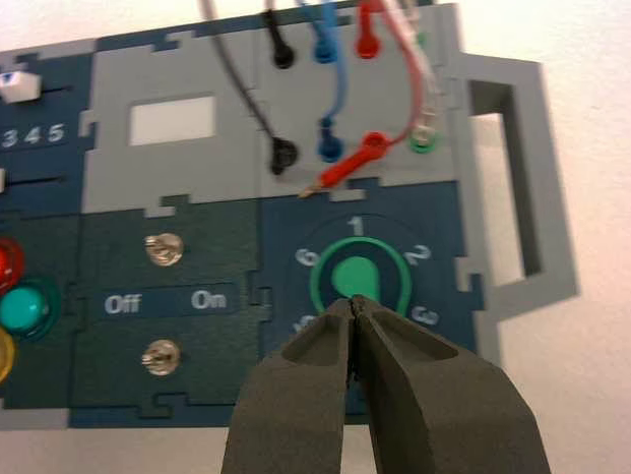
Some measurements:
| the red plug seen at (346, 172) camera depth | 0.20 metres |
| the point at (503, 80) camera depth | 0.21 metres |
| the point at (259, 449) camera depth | 0.07 metres |
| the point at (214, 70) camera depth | 0.24 metres |
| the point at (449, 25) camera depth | 0.22 metres |
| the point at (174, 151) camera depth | 0.24 metres |
